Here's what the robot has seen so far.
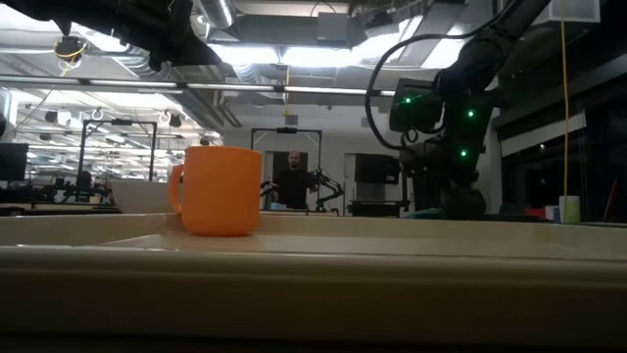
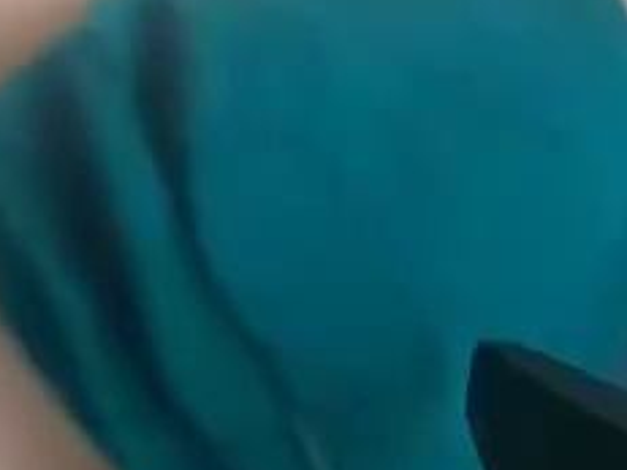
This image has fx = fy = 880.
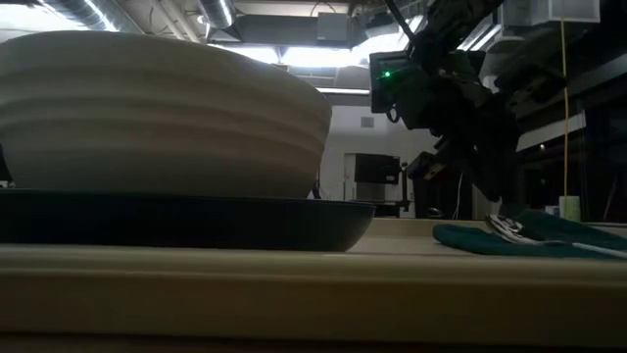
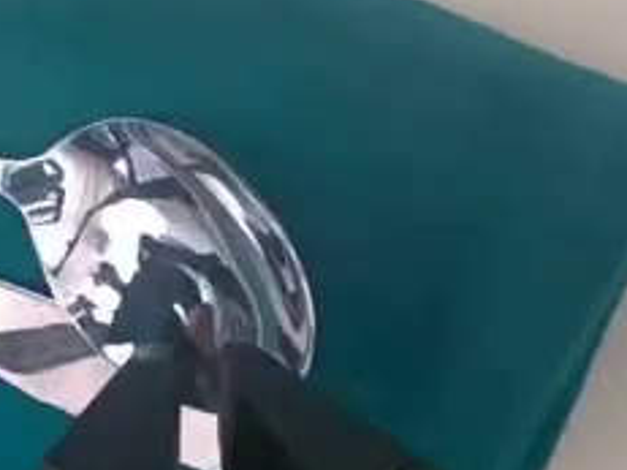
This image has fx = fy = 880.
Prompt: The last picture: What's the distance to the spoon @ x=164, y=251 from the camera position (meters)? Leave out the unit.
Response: 0.140

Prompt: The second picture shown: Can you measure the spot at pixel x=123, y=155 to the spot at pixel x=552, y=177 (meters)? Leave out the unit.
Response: 0.082

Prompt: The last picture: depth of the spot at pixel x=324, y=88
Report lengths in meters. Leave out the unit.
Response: 0.140

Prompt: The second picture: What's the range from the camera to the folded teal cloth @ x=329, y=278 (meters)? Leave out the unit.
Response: 0.134

